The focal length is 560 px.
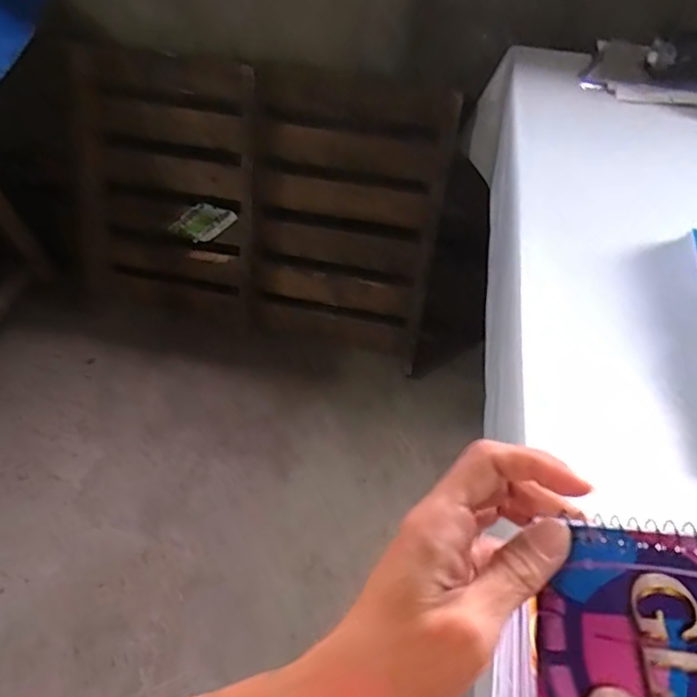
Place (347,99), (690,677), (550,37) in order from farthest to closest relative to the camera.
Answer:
1. (347,99)
2. (550,37)
3. (690,677)

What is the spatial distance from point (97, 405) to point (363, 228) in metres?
0.824

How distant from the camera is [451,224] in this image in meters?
1.387

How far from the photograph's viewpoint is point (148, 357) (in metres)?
1.580

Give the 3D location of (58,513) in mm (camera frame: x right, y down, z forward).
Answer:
(-646, 366, 1251)

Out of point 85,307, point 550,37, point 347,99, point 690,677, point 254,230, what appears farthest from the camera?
point 85,307

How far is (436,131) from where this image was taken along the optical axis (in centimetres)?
126.8

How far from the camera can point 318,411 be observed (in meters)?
1.579

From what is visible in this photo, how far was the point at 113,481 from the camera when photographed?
4.304 ft

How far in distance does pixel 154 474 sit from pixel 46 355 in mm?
498

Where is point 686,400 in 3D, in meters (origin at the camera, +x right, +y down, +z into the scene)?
(0.328, 0.051, 0.552)

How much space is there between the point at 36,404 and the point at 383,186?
3.384 ft

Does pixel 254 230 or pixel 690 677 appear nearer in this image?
pixel 690 677

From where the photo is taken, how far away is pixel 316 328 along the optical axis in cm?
161.2

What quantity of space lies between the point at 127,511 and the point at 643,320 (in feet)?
3.758

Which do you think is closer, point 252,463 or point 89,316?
point 252,463

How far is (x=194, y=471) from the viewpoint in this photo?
1.366m

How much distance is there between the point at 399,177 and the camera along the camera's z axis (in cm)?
133.9

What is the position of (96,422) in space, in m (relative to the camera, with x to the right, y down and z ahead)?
(-0.636, 0.186, 1.414)

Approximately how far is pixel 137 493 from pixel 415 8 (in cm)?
124.1

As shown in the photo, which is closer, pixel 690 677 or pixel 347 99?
pixel 690 677

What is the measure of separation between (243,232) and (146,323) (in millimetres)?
395

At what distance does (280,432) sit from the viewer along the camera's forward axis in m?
1.515
